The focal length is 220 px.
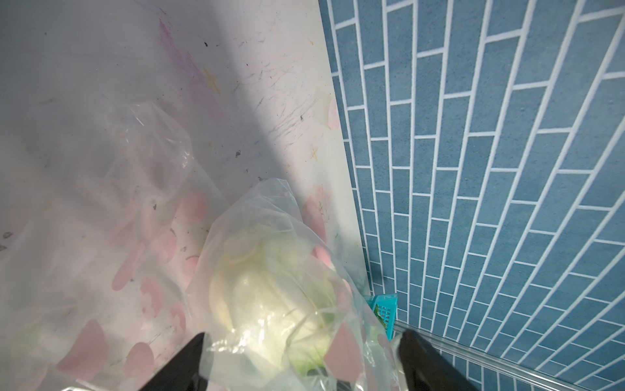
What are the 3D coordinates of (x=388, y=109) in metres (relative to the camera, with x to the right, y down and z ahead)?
(0.146, -0.164, 0.382)

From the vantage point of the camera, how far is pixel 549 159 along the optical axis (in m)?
0.315

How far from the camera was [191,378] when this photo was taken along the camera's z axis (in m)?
0.074

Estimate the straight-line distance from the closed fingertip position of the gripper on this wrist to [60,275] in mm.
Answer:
155

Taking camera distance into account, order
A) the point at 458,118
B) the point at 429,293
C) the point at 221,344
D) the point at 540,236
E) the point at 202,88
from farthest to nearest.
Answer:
the point at 429,293 → the point at 540,236 → the point at 458,118 → the point at 202,88 → the point at 221,344

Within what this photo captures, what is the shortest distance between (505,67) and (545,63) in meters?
0.036

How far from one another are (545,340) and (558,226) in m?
0.407

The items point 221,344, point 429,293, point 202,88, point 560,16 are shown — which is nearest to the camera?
point 221,344

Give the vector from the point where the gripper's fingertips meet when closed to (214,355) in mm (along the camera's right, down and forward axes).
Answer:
(-41, 10, 1)

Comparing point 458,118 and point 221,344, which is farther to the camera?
point 458,118

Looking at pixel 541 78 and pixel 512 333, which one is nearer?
pixel 541 78

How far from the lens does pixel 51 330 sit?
0.132 m

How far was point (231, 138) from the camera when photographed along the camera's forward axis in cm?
22.7

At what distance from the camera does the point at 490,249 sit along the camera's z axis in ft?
1.535

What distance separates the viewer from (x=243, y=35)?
0.224 m

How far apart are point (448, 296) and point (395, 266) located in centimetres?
16.7

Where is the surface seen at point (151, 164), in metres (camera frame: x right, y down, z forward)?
(-0.119, -0.033, 0.168)

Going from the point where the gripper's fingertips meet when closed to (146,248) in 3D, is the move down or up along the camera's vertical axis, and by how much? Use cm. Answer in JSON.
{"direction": "up", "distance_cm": 2.2}

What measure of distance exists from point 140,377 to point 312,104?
0.355 meters

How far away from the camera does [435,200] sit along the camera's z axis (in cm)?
45.0

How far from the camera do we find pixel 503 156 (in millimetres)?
340

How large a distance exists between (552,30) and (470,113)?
10.2 cm

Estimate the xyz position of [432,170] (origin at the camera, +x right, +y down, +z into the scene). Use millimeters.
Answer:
(238, -68, 409)

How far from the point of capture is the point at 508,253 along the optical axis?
0.451 meters

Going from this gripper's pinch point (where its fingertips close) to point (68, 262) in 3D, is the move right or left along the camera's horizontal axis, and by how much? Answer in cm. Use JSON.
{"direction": "left", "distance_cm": 14.8}

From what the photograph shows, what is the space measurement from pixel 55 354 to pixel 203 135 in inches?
6.80
